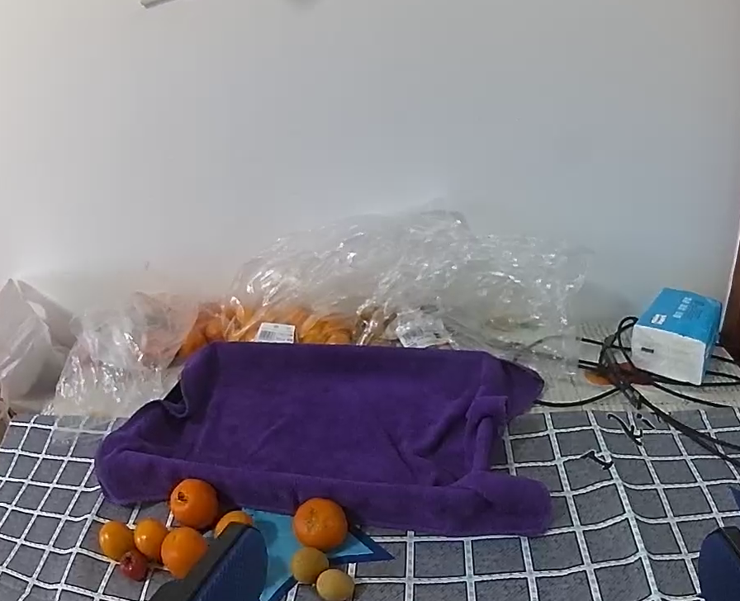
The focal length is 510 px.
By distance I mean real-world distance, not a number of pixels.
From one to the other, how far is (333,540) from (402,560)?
53mm

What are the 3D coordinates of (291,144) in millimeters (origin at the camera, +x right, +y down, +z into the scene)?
(-109, -205, 642)

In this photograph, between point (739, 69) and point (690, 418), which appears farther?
point (739, 69)

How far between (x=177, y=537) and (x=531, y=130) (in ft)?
1.88

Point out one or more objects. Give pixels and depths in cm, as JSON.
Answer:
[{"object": "fruits", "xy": [319, 524], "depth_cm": 34.2}]

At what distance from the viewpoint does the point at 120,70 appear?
628mm

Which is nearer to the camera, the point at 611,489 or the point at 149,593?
the point at 149,593

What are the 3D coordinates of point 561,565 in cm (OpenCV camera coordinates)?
(12.9, 18.4, 30.2)

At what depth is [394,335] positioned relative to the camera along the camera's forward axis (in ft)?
1.87

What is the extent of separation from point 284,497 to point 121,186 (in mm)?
554

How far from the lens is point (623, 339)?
58.5 cm

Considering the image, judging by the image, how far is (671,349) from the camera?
0.48 meters

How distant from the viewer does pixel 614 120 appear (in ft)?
1.85

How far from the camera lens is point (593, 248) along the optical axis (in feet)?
2.06

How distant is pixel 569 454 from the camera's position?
40.3cm

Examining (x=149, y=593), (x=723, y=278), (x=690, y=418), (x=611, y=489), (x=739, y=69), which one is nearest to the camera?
(x=149, y=593)

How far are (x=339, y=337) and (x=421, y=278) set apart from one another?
12.1 cm

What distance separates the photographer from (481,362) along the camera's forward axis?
0.51 metres
